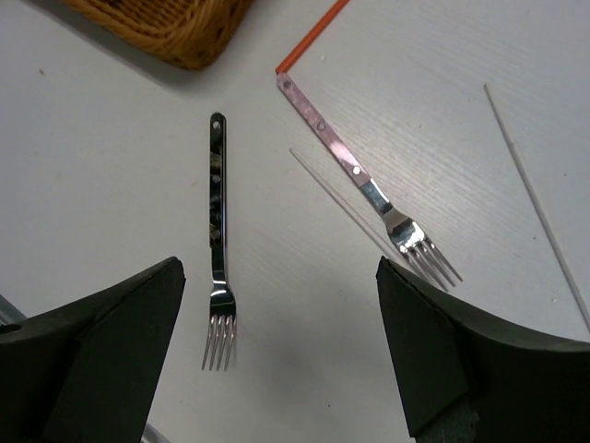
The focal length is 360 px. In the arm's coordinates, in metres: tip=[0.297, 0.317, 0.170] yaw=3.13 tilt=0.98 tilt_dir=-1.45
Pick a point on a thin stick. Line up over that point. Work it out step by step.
Thin stick: pixel (574, 288)
Spot straight below the gripper: (324, 261)
Error right in the picture ≈ 0.182 m
Error up in the picture ≈ -0.019 m
Picture right, in the arm's axes = (cos(yaw), sin(yaw)) = (cos(3.13), sin(3.13)) = (-1.000, 0.012)
Picture up, in the arm's axes = (-sin(yaw), cos(yaw)) = (-0.012, -1.000)
Move = error right * picture right + error up * picture up = 0.182 * (-1.000, 0.012) + (-0.019) * (-0.012, -1.000) = (-0.182, 0.021) m
Goal = tip + move = (0.297, 0.317) + (-0.182, 0.021) = (0.115, 0.338) m
Length of the move = sqrt((-0.182)^2 + 0.021^2) = 0.183 m
Lined up before the move (within 0.02 m)? 0.183 >= 0.02, so no
